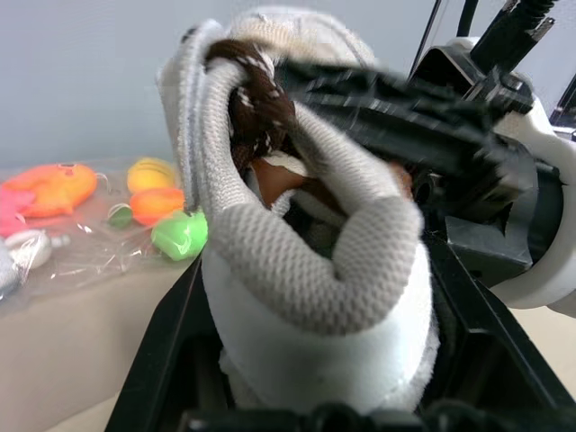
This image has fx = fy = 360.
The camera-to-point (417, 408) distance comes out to 6.2 centimetres.
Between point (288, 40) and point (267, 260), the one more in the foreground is point (267, 260).
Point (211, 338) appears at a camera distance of 6.2 centimetres.
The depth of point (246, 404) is 6.2 centimetres.
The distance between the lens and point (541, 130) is 10.6 centimetres.
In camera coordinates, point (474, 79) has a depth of 11.2 centimetres.
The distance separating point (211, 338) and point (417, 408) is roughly 3.8 centimetres.
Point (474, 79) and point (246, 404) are 11.4 centimetres apart.
